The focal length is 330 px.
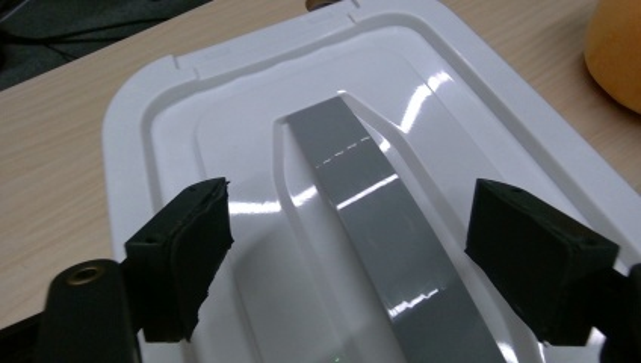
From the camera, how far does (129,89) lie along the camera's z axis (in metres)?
0.15

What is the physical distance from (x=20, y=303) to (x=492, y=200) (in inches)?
12.47

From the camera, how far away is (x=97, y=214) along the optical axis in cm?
26.9

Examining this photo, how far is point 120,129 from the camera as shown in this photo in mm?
144

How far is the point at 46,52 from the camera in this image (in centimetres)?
130.6

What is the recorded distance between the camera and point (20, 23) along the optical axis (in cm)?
139.4

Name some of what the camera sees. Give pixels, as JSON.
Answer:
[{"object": "grey handle", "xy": [378, 220]}]

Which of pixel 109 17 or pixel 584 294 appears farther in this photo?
pixel 109 17

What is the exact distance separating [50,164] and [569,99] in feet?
1.55

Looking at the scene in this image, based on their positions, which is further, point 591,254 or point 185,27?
point 185,27

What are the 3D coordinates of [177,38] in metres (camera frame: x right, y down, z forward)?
(-0.158, -0.158, 0.360)

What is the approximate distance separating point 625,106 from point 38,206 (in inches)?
20.27

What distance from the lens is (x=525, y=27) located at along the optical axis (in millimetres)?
335

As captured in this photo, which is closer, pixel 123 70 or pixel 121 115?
pixel 121 115

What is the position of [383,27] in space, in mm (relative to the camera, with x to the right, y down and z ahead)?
(34, -84, 179)

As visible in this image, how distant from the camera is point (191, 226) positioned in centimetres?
7.4

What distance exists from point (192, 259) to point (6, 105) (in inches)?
15.54

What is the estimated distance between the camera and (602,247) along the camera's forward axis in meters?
0.06
